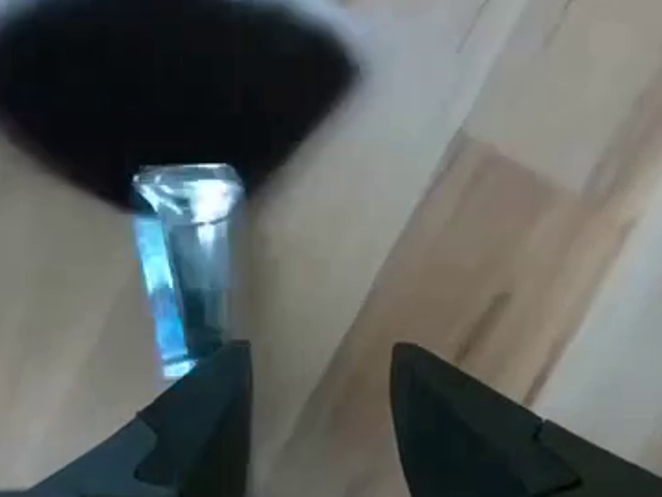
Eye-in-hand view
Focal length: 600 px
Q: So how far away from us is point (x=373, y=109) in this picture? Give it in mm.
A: 114 millimetres
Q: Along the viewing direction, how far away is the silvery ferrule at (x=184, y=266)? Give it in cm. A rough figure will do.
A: 11 centimetres
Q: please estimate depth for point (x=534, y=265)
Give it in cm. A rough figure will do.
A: 12 centimetres
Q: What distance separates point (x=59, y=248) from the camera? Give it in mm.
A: 106 millimetres
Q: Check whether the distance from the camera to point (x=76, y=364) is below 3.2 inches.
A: no
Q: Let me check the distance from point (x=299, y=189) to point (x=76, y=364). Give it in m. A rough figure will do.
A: 0.05 metres
